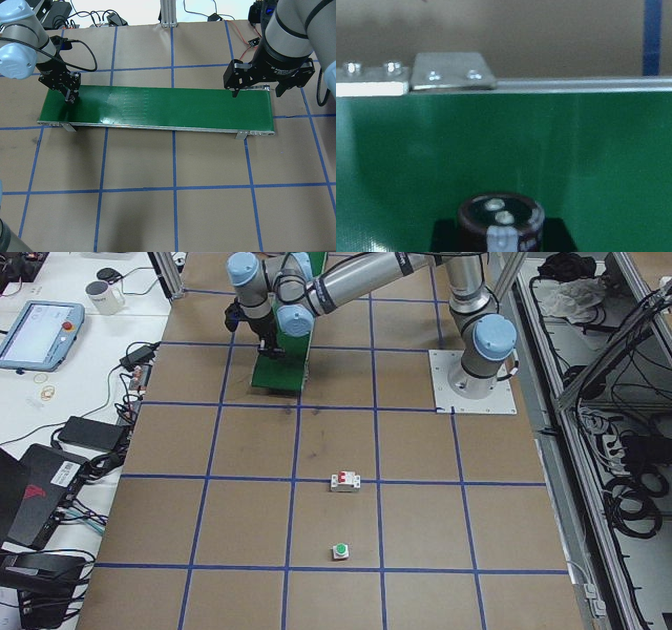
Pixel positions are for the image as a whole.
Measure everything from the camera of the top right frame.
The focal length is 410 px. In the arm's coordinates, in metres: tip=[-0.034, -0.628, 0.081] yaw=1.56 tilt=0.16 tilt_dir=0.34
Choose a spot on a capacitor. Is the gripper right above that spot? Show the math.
Capacitor: at (492, 223)
Where the gripper would land: (498, 243)
Offset right in the image: about -0.004 m
Offset up in the image: about 0.022 m
Image right, in the arm's axes = (cos(yaw), sin(yaw)) = (cos(1.56), sin(1.56)) = (0.011, 1.000)
Image up, in the arm's axes = (-sin(yaw), cos(yaw)) = (-1.000, 0.011)
Move = offset right * image right + offset up * image up = -0.004 * (0.011, 1.000) + 0.022 * (-1.000, 0.011) = (-0.022, -0.004) m
Goal = tip + move = (-0.034, -0.628) + (-0.022, -0.004) = (-0.056, -0.632) m
Length of the move = sqrt((-0.022)^2 + (-0.004)^2) = 0.022 m
Lined up (within 0.02 m)? 0.022 >= 0.02, so no
